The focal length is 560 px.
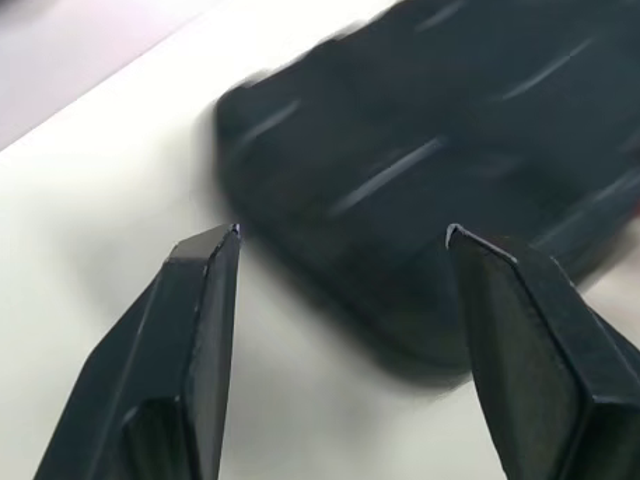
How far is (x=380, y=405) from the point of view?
0.174 meters

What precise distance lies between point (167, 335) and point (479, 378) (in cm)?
5.0

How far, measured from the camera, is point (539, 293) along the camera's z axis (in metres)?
0.074

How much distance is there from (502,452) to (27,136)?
249 millimetres

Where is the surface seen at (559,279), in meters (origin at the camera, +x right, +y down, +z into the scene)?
(0.032, 0.005, 0.076)

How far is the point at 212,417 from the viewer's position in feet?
0.233

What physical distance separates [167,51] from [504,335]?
9.80 inches

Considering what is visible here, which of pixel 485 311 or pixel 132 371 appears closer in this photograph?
pixel 132 371

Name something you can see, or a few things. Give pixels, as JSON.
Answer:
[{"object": "case", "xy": [468, 142]}]

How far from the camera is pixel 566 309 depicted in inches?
2.79

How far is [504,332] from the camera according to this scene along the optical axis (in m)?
0.080

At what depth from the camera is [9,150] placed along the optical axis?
248 millimetres

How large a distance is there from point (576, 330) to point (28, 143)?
25.2cm

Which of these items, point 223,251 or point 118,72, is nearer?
point 223,251

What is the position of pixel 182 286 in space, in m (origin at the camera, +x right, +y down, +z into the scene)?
(-0.018, 0.006, 0.073)

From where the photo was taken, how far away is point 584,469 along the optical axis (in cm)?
6.7

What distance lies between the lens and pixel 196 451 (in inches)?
2.53

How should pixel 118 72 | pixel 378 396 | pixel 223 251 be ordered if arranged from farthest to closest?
pixel 118 72 > pixel 378 396 > pixel 223 251
